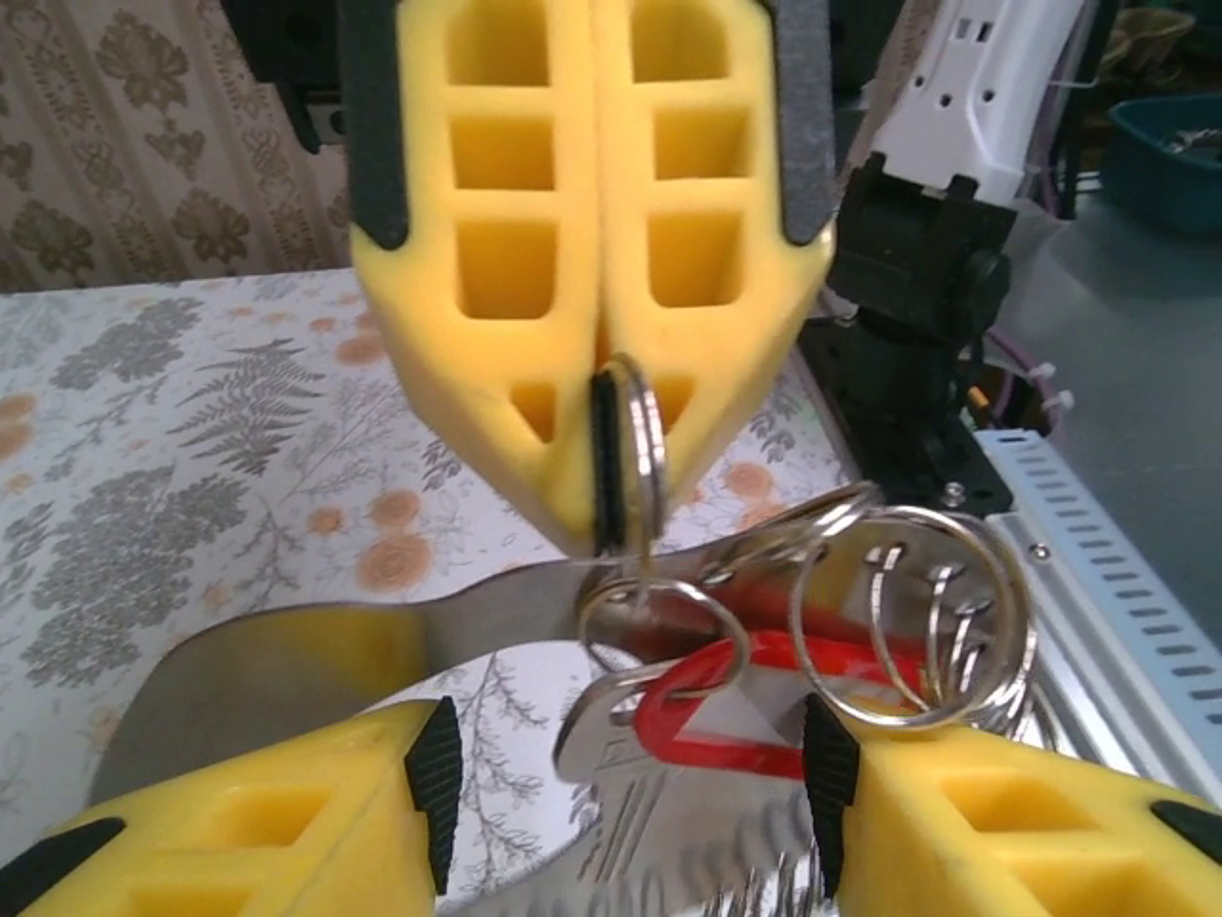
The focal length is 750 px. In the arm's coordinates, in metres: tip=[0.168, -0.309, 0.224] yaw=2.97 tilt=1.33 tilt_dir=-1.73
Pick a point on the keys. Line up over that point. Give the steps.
Keys: pixel (697, 734)
Where the gripper would land: (631, 731)
Error right in the image ≈ 0.008 m
Error up in the image ≈ 0.005 m
Image right, in the arm's axes = (cos(yaw), sin(yaw)) = (cos(2.97), sin(2.97)) = (-0.985, 0.171)
Image up, in the arm's axes = (-sin(yaw), cos(yaw)) = (-0.171, -0.985)
Move = error right × image right + error up × image up = 0.008 × (-0.985, 0.171) + 0.005 × (-0.171, -0.985) = (-0.009, -0.004) m
New position = tip + move = (0.168, -0.309) + (-0.009, -0.004) = (0.159, -0.313) m
Length of the move = √((-0.009)² + (-0.004)²) = 0.010 m
Lined up before moving (within 0.02 m)? 0.010 < 0.02, so yes
